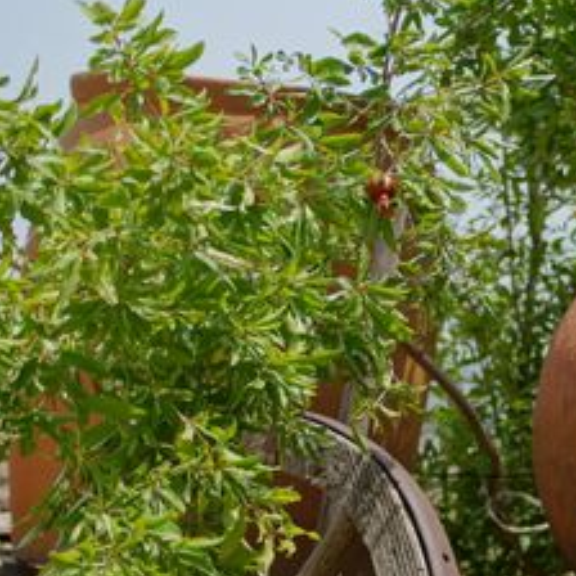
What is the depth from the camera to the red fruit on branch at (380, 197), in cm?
313.5
